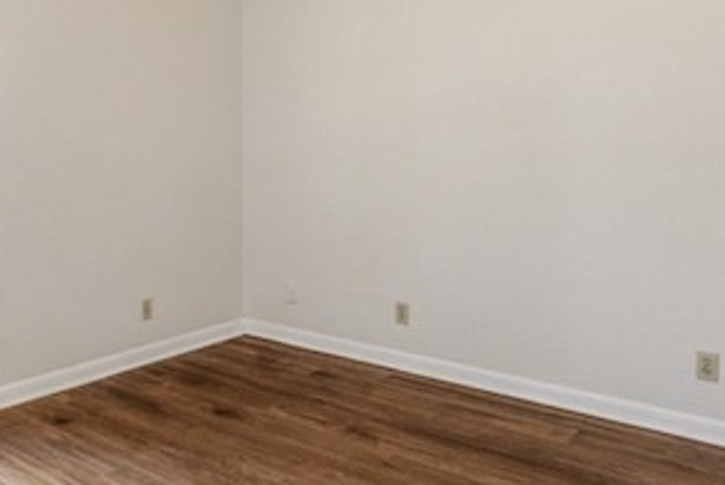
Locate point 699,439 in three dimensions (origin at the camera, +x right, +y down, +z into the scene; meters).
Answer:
(1.40, 0.83, 3.64)

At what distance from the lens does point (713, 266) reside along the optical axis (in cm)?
355

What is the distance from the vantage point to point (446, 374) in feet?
13.9

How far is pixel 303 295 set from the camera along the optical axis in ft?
15.3

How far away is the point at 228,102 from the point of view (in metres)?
4.62

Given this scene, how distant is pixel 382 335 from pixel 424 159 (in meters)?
1.07

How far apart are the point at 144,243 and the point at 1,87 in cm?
128

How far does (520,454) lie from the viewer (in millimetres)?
3347

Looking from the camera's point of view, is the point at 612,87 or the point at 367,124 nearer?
the point at 612,87

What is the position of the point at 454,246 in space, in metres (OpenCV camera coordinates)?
(0.46, 0.00, 4.13)

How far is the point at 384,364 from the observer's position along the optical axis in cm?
441

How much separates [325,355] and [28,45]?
2.54 metres

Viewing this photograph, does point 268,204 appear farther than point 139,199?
Yes

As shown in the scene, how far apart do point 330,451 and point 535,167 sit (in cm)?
175

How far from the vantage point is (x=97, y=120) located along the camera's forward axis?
369 cm

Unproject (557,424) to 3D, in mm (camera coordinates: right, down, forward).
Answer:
(851, 823, 3710)

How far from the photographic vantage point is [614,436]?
361 centimetres

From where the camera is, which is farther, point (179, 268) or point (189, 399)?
point (179, 268)

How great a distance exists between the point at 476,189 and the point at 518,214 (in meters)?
0.25

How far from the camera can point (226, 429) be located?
11.0 feet

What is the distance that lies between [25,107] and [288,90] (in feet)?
5.80
